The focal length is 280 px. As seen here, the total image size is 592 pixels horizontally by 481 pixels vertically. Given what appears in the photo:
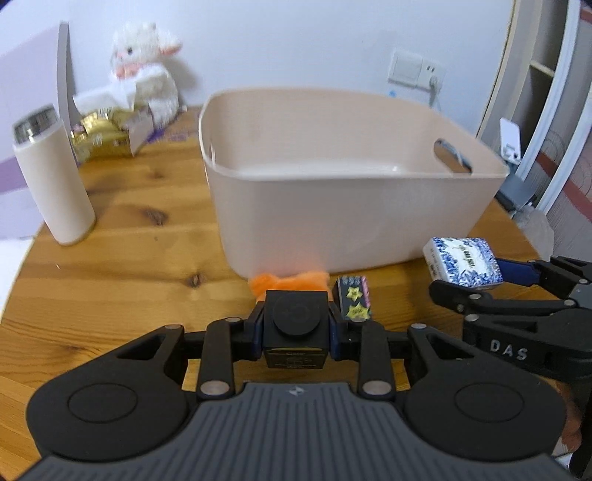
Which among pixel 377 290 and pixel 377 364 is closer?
pixel 377 364

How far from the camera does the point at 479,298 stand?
0.133 m

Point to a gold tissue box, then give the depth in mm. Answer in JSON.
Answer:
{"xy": [103, 137], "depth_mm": 355}

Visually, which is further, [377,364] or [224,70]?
[224,70]

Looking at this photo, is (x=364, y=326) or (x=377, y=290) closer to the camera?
(x=364, y=326)

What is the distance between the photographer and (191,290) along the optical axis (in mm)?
232

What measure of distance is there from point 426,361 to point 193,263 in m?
0.231

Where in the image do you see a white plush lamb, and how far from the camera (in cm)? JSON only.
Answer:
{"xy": [144, 69], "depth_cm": 38.1}

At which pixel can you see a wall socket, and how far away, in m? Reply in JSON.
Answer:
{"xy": [416, 68], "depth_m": 0.570}

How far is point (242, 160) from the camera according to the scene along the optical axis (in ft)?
1.131

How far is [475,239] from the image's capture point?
7.83 inches

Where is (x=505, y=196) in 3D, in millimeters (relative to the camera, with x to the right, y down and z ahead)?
(506, -109, 518)

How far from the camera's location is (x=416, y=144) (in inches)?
14.30

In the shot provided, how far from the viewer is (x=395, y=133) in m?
0.367

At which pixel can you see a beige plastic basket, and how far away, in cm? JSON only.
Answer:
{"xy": [352, 207], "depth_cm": 18.1}

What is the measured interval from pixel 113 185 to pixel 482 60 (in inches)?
38.16

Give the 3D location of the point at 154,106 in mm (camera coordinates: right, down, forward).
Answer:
(-269, -255, 427)

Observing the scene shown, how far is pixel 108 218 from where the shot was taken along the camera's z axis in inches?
11.18

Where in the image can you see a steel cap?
[36,125]

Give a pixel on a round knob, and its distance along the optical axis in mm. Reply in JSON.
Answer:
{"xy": [296, 326], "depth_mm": 117}

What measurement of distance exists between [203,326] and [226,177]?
126mm

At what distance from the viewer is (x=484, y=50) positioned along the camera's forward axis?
0.520m

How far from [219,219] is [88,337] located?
6.40 inches
